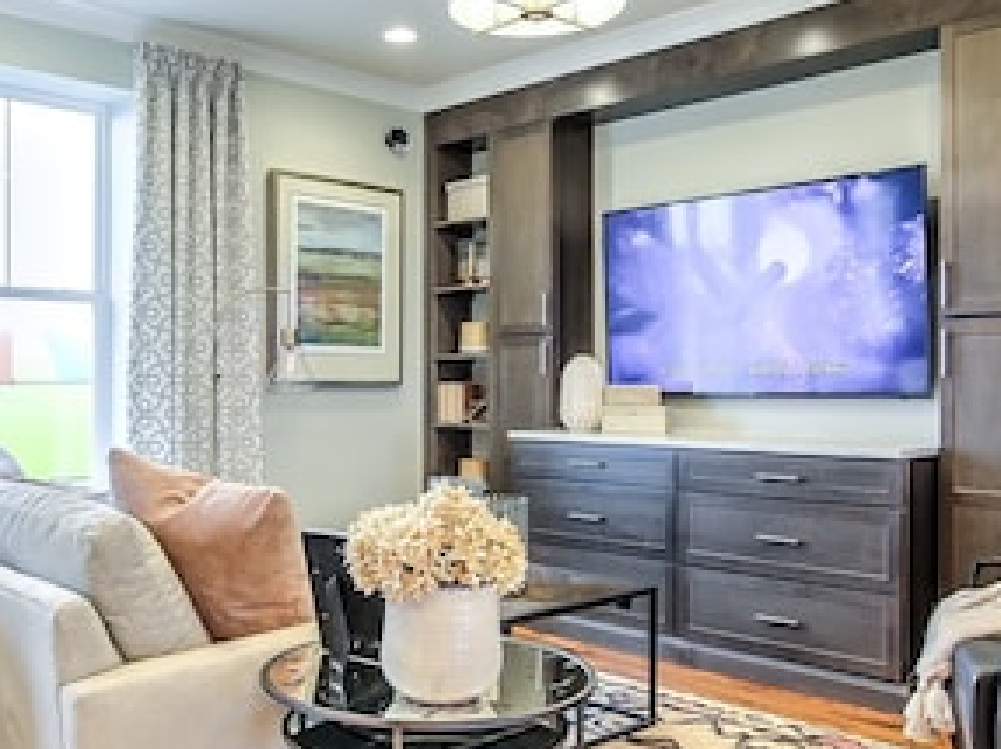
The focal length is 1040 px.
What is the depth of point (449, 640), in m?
1.85
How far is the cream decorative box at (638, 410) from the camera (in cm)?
489.8
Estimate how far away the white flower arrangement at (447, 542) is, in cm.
183.0
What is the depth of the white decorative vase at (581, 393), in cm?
503.5
